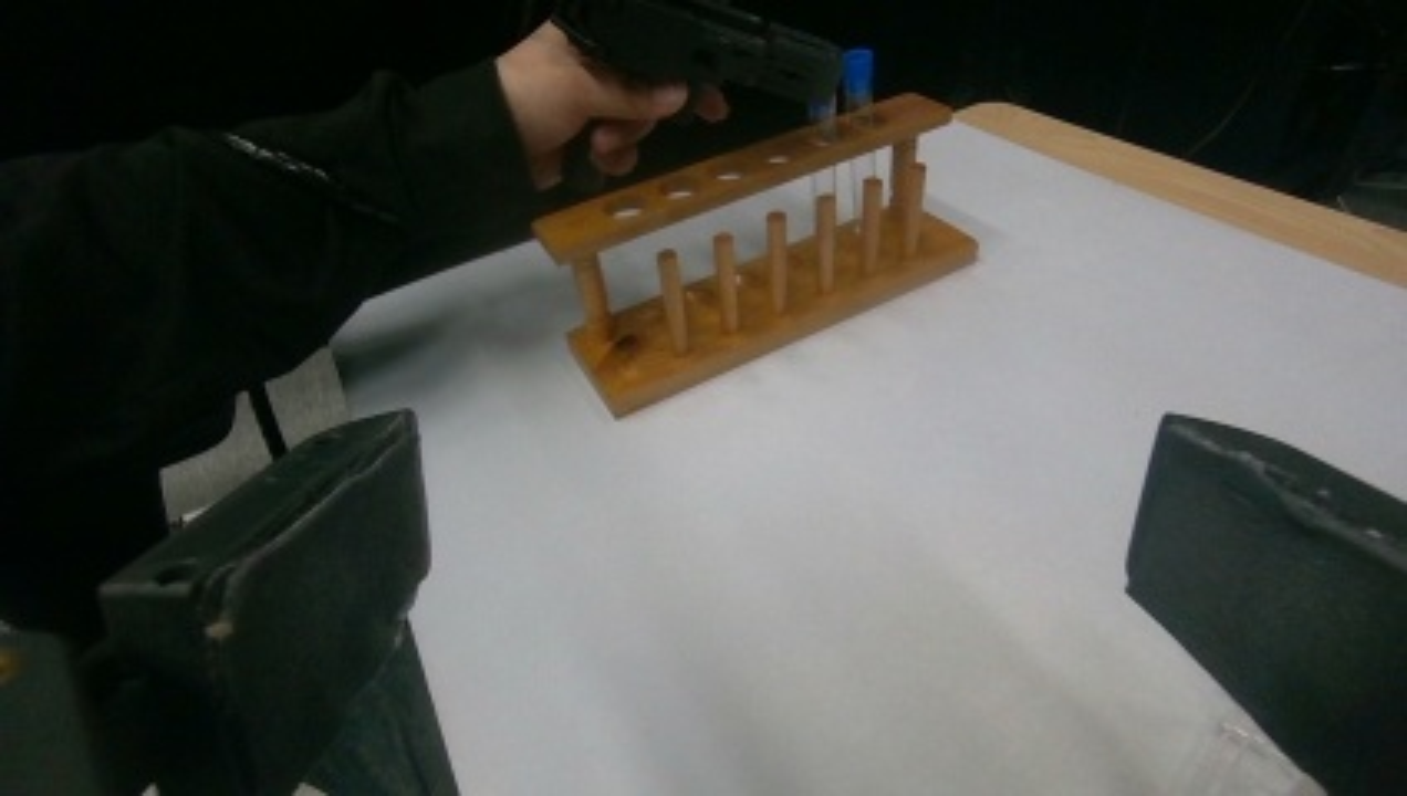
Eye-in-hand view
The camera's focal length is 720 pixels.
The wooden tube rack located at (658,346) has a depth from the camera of 0.38m.
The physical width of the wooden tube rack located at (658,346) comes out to 0.10m.
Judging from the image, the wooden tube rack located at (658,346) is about 0.20m long.
